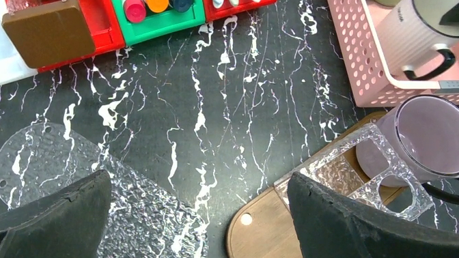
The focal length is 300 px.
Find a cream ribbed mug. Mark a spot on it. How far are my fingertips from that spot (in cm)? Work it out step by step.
Where the fingertips would meet: pixel (198, 178), depth: about 14.9 cm
Cream ribbed mug: pixel (414, 39), depth: about 36.5 cm
Forward = object depth - fingertip depth = 36.5 - 14.9 = 21.6 cm
Right of the fingertips: about 26.7 cm
Down from the fingertips: about -14.7 cm
Straight-line distance = sqrt(forward^2 + right^2 + down^2) = sqrt(21.6^2 + 26.7^2 + (-14.7)^2) = 37.4 cm
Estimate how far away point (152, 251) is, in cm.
35.0
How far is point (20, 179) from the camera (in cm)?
36.6
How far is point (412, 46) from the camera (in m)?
0.372
